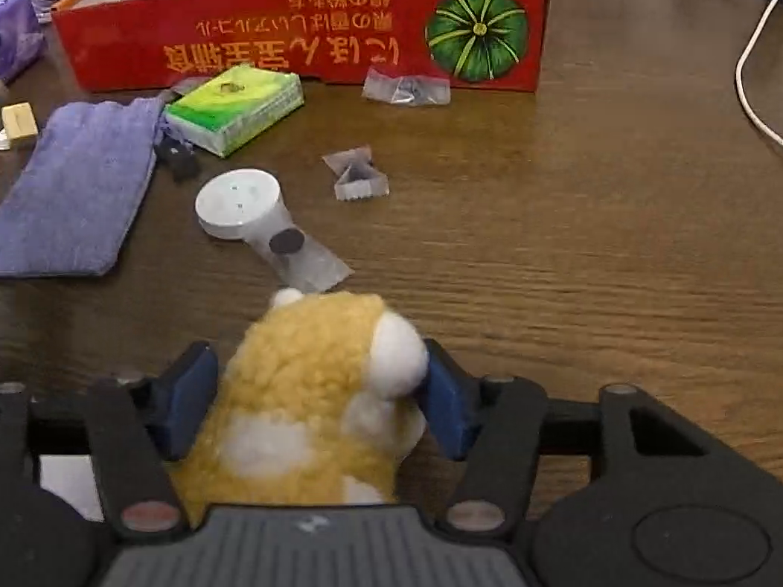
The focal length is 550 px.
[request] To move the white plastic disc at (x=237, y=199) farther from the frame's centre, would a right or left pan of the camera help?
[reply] Right
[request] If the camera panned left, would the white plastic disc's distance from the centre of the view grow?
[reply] No
